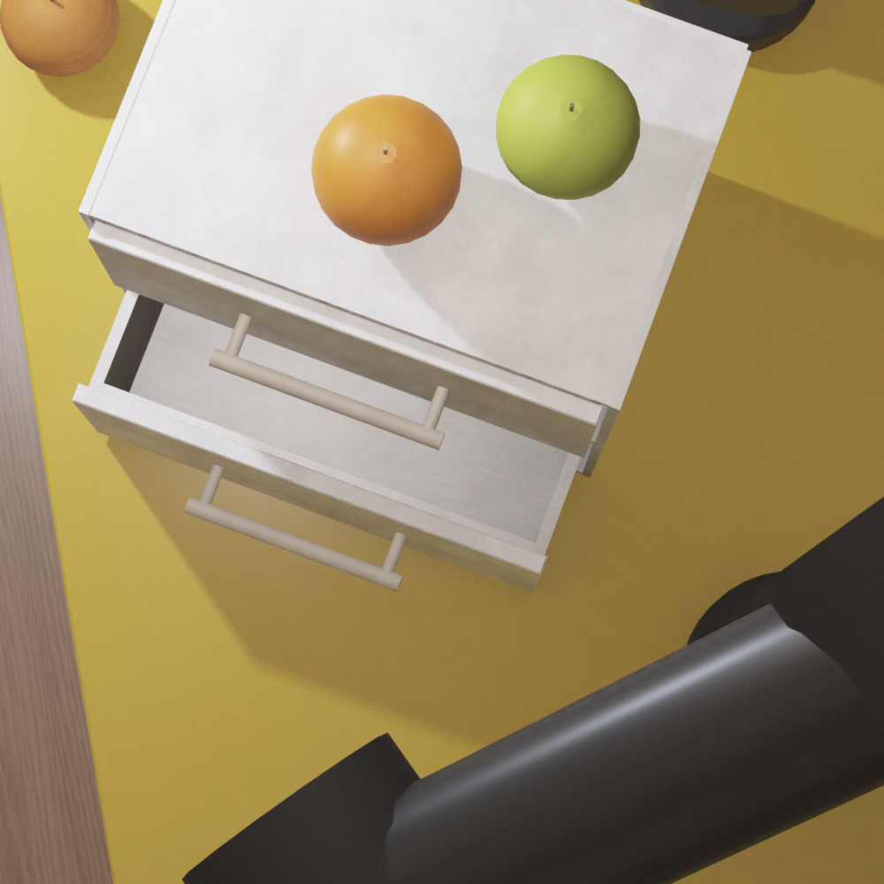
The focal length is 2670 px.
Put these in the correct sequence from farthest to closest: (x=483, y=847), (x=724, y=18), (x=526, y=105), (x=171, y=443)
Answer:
(x=724, y=18) > (x=171, y=443) > (x=526, y=105) > (x=483, y=847)

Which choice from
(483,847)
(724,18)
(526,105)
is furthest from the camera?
(724,18)

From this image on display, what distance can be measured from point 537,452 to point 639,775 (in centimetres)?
73.9

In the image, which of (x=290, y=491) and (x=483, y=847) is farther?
(x=290, y=491)

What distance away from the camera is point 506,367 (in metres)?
1.507

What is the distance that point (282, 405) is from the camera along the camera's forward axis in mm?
1785

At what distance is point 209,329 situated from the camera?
179.3 cm

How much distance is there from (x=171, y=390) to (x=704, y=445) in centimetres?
35.8

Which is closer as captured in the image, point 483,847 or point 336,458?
point 483,847

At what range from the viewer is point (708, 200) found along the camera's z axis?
1.816m

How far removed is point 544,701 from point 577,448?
227 millimetres

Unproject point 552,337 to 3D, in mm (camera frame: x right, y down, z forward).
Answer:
(62, -59, 1510)

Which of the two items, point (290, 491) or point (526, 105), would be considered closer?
point (526, 105)

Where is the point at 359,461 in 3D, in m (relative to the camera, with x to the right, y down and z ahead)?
(-0.055, 0.013, 1.780)

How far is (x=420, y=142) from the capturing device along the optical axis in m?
1.450

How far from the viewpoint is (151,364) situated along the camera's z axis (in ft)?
5.869

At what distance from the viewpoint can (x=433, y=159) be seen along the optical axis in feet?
4.766

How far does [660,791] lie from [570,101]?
51.7 cm

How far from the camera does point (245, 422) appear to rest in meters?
1.783

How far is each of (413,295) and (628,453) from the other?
0.324 m

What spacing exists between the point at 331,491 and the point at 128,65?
0.370 m

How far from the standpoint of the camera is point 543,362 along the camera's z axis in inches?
59.36

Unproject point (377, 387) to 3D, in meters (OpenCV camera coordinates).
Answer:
(-0.043, -0.036, 1.787)
